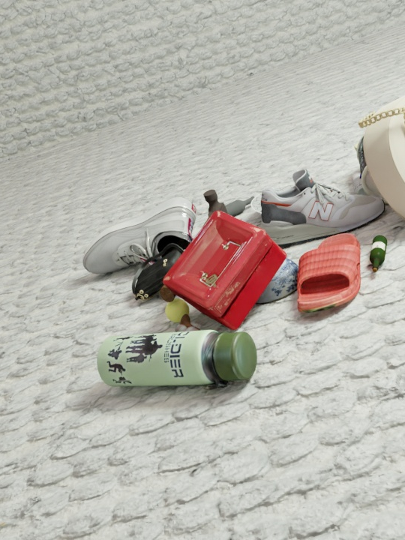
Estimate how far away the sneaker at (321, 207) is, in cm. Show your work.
Opposite edges: (260, 226), (379, 197)
Physical size parallel to the image plane: about 22.7 cm
Size in the image = sqrt((379 - 260)^2 + (226 - 197)^2) = 122 px
Focal length: about 690 px
Distance = focal length * physical size / size in the image = 690 * 22.7 / 122 = 128.4 cm
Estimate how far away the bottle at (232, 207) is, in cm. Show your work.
Opposite edges: (207, 200), (252, 199)
Physical size parallel to the image plane: about 10.1 cm
Size in the image = sqrt((252 - 207)^2 + (200 - 199)^2) = 45 px
Distance = focal length * physical size / size in the image = 690 * 10.1 / 45 = 154.9 cm
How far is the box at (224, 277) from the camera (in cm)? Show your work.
Opposite edges: (256, 226), (198, 311)
Physical size parallel to the image plane: about 16.4 cm
Size in the image = sqrt((256 - 198)^2 + (311 - 226)^2) = 103 px
Distance = focal length * physical size / size in the image = 690 * 16.4 / 103 = 109.9 cm
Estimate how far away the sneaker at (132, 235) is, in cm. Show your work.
Opposite edges: (83, 265), (196, 212)
Physical size parallel to the image plane: about 25.4 cm
Size in the image = sqrt((196 - 83)^2 + (265 - 212)^2) = 125 px
Distance = focal length * physical size / size in the image = 690 * 25.4 / 125 = 140.2 cm
